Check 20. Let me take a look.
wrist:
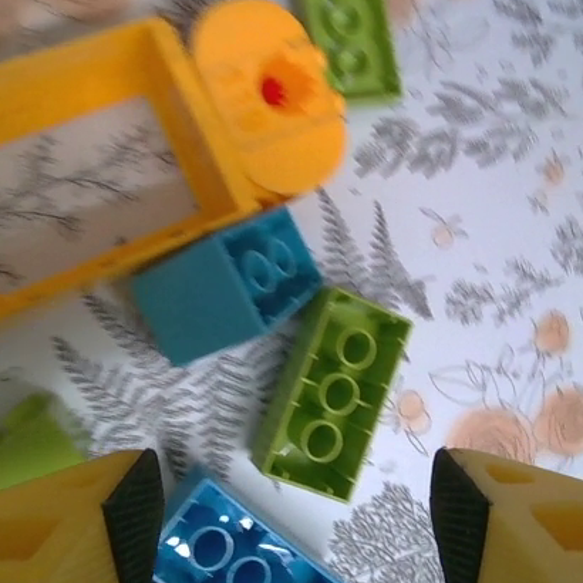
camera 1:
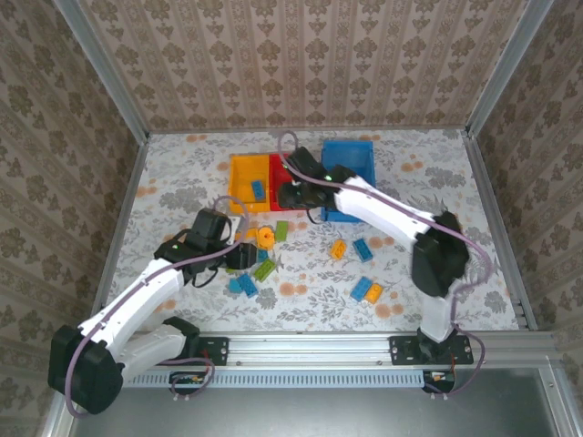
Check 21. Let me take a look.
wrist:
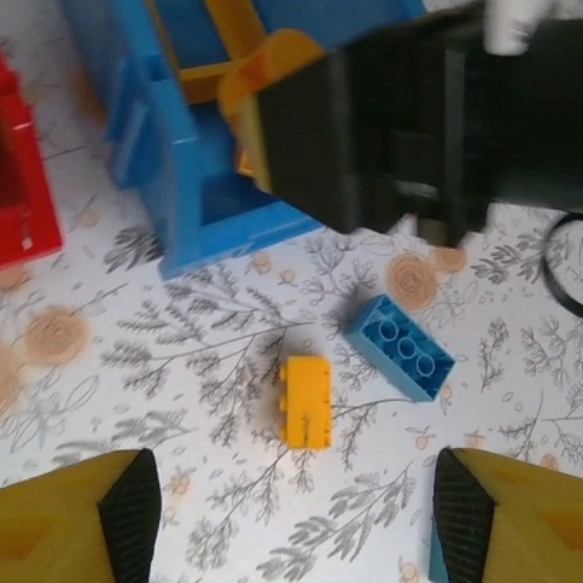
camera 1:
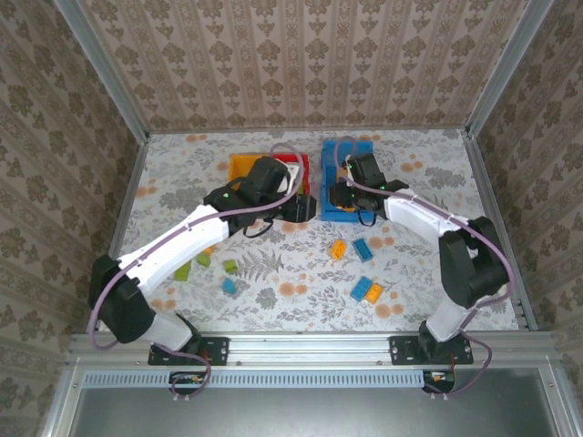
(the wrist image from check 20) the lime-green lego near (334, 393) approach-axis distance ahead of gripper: 81 mm
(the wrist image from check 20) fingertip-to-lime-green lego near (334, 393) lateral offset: right 14 mm
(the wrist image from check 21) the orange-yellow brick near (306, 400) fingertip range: 196 mm
